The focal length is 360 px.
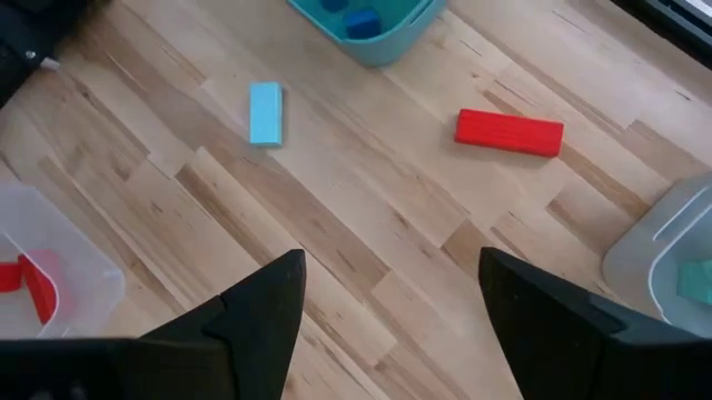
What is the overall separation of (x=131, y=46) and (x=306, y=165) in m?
0.249

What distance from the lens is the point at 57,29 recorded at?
397 mm

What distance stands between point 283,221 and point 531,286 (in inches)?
11.98

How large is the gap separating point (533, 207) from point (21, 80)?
0.574 meters

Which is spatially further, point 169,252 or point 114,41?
point 114,41

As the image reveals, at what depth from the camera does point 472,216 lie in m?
0.334

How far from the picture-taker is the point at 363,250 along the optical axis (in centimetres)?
34.6

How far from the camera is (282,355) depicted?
0.084m

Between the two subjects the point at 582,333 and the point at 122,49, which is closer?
the point at 582,333

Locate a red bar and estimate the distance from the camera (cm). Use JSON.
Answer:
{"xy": [511, 131], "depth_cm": 32.1}

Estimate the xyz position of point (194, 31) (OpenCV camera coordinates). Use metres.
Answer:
(-0.185, -0.185, 0.391)

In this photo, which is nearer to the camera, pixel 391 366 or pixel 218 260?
pixel 391 366

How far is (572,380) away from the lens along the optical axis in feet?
0.220

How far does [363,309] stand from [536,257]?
0.544 ft

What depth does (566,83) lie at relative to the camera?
331mm

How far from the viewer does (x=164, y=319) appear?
1.215ft

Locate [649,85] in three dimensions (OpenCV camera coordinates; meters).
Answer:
(0.256, -0.104, 0.320)

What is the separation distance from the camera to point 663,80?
0.319m
